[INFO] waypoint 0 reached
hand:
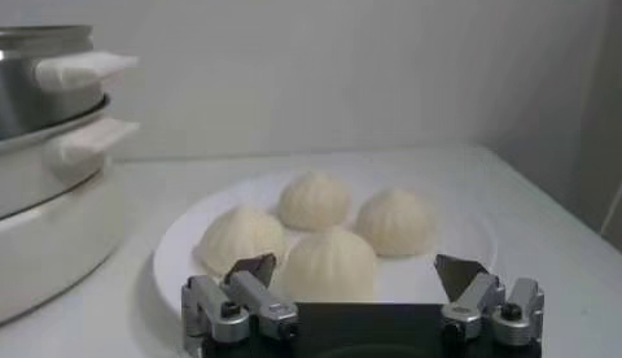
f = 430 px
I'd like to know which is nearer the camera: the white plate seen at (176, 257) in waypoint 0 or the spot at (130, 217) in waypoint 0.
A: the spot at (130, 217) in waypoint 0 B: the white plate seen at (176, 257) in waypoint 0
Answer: B
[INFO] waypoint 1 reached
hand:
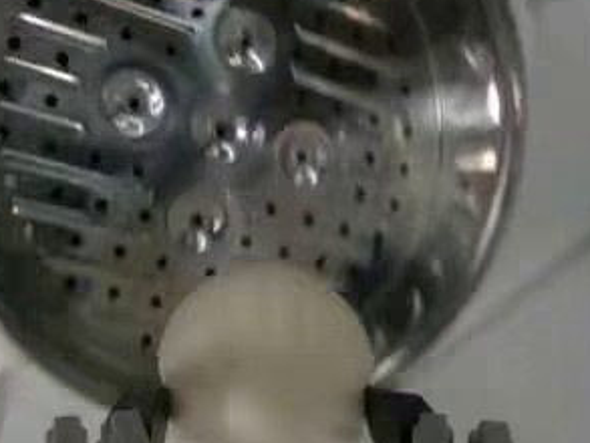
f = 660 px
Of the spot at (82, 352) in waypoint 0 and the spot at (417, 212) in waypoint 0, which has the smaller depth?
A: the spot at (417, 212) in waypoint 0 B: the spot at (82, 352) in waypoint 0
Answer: B
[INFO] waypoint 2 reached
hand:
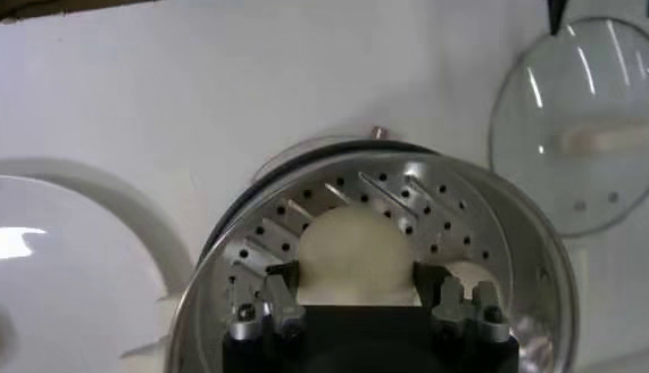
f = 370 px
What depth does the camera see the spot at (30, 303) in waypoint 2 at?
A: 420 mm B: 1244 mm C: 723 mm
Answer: A
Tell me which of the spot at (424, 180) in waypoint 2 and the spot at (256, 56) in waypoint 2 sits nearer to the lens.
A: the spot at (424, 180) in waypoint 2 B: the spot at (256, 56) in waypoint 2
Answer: A
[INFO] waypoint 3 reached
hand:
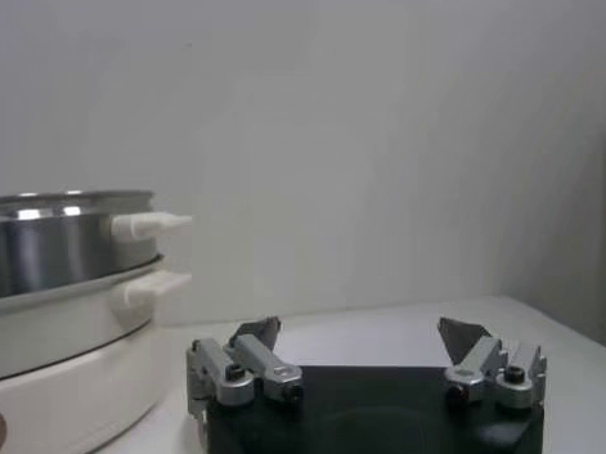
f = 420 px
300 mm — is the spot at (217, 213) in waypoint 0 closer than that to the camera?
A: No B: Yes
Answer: A
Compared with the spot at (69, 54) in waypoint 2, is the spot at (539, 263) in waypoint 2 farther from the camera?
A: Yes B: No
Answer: B
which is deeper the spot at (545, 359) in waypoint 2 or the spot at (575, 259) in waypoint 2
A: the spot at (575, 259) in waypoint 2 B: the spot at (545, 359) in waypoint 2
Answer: A
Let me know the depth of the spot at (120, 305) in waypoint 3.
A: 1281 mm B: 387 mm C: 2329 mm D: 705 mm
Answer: B
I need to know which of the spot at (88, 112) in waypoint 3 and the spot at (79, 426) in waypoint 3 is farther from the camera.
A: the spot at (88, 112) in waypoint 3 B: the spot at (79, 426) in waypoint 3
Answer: A
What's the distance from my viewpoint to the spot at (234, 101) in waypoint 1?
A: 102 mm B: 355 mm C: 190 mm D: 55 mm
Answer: B
